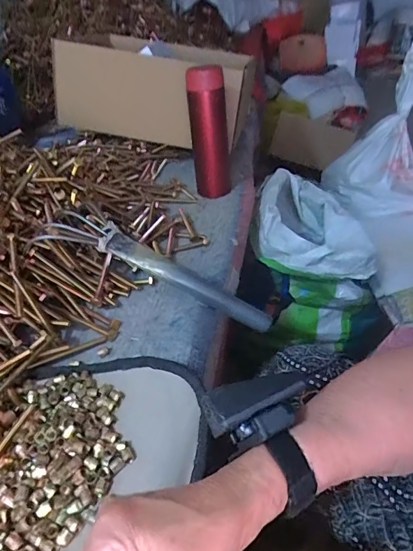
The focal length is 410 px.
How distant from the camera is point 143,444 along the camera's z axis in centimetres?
36.5

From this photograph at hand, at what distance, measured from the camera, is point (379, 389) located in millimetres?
315

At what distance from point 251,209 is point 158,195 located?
0.170 meters

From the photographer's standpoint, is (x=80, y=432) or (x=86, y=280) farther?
(x=86, y=280)

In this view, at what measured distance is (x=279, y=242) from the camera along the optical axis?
705mm

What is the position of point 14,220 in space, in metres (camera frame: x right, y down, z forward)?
(-0.235, -0.067, 0.504)

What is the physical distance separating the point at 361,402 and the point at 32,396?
0.304 metres

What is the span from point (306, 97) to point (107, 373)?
225.6cm

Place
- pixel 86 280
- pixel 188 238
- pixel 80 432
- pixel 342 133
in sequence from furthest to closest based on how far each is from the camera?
1. pixel 342 133
2. pixel 188 238
3. pixel 86 280
4. pixel 80 432

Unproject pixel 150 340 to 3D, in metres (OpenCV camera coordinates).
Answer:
(-0.063, 0.073, 0.460)

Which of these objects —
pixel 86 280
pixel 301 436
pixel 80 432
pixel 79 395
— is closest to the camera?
pixel 301 436

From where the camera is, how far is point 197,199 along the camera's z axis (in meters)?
0.745

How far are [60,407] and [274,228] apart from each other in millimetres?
466

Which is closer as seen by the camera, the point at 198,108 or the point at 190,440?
the point at 190,440

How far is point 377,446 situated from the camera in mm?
292

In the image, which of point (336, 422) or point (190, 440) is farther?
point (190, 440)

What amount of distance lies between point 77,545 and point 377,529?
24.4 cm

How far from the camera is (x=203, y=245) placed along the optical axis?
0.607 m

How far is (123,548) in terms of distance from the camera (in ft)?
0.698

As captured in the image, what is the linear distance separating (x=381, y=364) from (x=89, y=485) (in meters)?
0.256

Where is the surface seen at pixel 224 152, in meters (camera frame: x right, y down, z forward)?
(0.032, -0.214, 0.719)

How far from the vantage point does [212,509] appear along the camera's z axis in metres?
0.228

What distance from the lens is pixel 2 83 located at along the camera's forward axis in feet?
3.123
